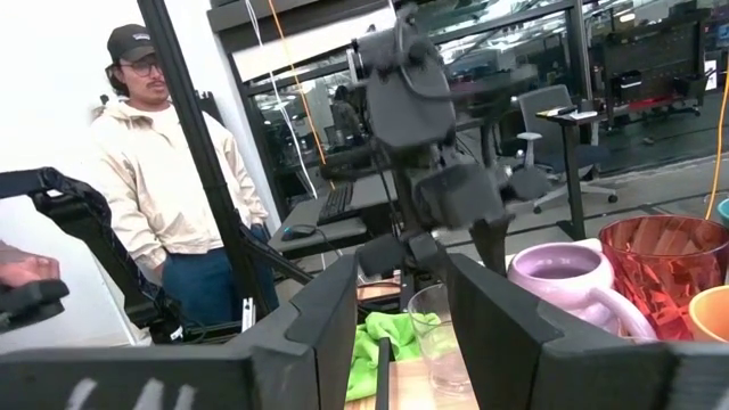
<question>When the gripper slides sideways to push the amber tumbler located at (674, 275), which side of the gripper leads, left or right, from the camera's view?</question>
<answer>right</answer>
<question>Suppose the photo fades out column by column, beginning on the left. Is the amber tumbler located at (674, 275) gone before the middle of the picture?</question>
<answer>no</answer>
<question>Does the lavender mug located at (558, 284) come before or after the image centre in a right-to-left scan?</question>
<answer>before</answer>
<question>Is the strip of image to the left of the orange cup located at (710, 302) wider than the strip to its right?</question>
<answer>yes</answer>
<question>A curtain drawn sideways across the camera's view hides the lavender mug located at (558, 284) sooner than the orange cup located at (710, 302). Was it drawn from the left or right?</question>
<answer>left</answer>
